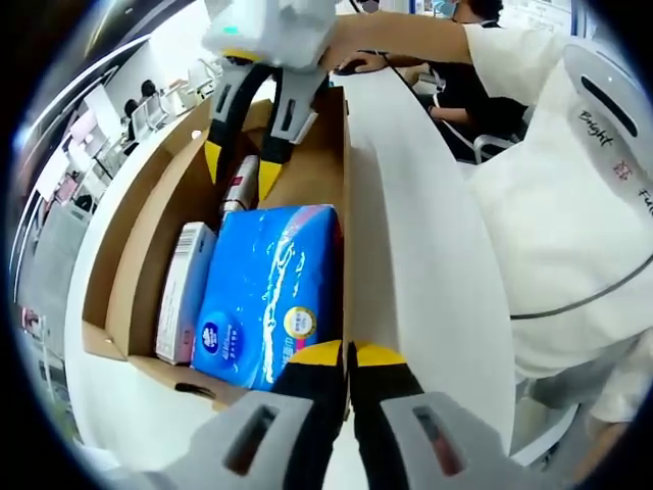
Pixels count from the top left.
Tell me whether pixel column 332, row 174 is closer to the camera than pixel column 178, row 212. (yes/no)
No
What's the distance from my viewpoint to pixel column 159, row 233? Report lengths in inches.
Roughly 5.3 inches
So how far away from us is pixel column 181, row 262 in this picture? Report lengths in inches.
Roughly 5.5 inches
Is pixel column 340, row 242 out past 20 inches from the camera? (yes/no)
No
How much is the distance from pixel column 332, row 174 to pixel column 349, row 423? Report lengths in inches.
Roughly 10.3 inches
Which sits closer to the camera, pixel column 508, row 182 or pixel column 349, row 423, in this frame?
Pixel column 349, row 423
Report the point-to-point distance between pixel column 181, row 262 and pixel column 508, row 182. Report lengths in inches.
Roughly 14.2 inches
